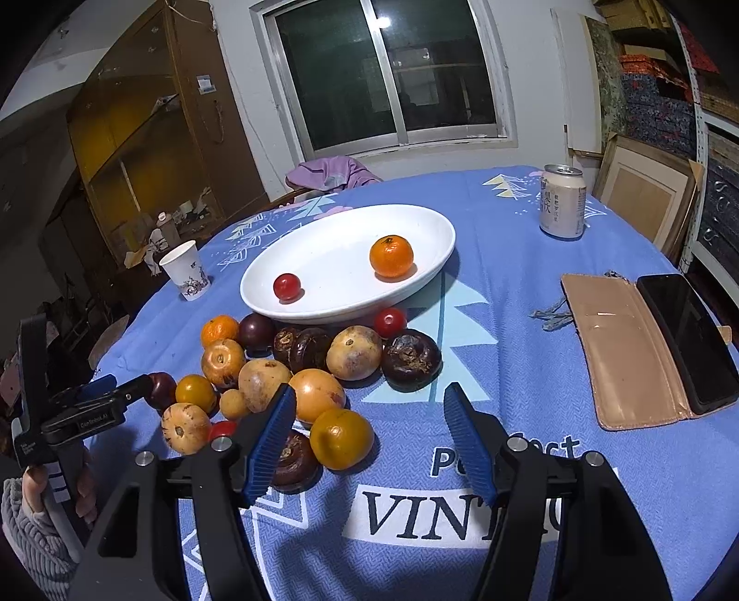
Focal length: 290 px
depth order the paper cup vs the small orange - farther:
the paper cup
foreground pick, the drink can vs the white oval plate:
the drink can
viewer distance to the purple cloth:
1101 mm
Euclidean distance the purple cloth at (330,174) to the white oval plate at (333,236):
848 mm
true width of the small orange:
44 mm
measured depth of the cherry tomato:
292 mm
